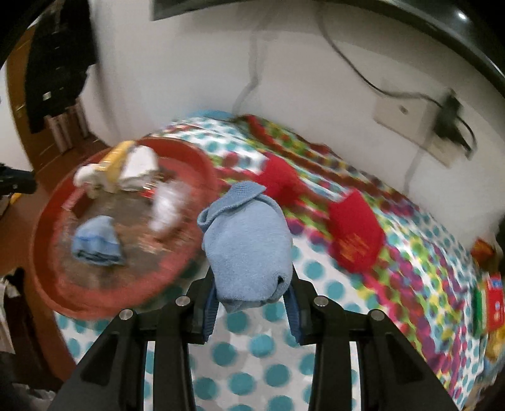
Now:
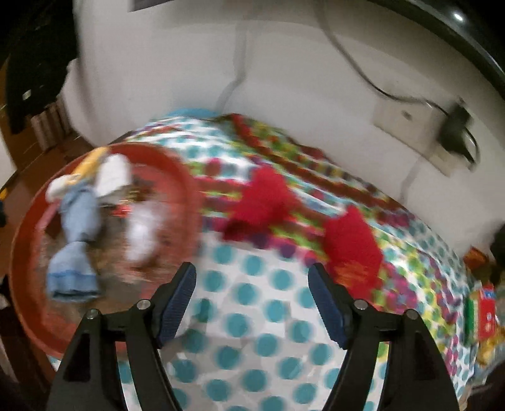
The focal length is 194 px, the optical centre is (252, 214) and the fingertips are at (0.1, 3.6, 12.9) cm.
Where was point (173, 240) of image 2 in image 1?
[193, 218]
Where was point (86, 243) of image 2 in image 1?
[112, 218]
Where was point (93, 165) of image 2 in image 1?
[122, 154]
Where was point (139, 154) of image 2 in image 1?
[163, 147]
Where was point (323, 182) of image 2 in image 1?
[329, 174]
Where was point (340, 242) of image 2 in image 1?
[344, 222]
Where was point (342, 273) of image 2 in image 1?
[346, 248]
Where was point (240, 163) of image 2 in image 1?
[255, 157]
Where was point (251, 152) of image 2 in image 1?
[264, 148]
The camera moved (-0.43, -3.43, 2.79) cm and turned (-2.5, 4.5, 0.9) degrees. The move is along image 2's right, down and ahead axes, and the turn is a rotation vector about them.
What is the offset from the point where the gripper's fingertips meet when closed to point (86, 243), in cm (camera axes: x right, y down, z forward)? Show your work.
In image 1: (112, 218)
Lens distortion: too large to triangulate
Estimated depth ≈ 16.7 cm
Right of the camera ≈ -19.7 cm
Down from the camera ≈ 3.5 cm
Offset = (right, down, depth) - fingertips = (-19.7, 3.5, 16.7) - (0.1, 3.6, 12.9) = (-19.8, -0.1, 3.8) cm
If I closed now, would that point be between the fingertips? no
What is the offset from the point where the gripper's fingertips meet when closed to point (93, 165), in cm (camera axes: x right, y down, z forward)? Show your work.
In image 1: (122, 154)
Lens distortion: significant, but it mostly cancels in the depth
Corrected for the turn = (122, 154) rotated by (2.5, -4.5, -0.9) degrees = (95, 143)
Disparity in y = 143 - 165 = -22 px
Pixels from centre = 143 - 214 = -71 px
Depth = (focal length × move down - pixels from centre × move ahead) / disparity = (194 × (-3.43) - (-71) × 2.79) / (-22) = (-665.42 - (-198.09)) / (-22) = -467.33 / (-22) = 21.2 cm
Right of the camera ≈ -23.7 cm
Down from the camera ≈ -7.3 cm
Offset = (right, down, depth) - fingertips = (-23.7, -7.3, 21.2) - (0.1, 3.6, 12.9) = (-23.8, -10.9, 8.3) cm
If I closed now, would that point be between the fingertips? no
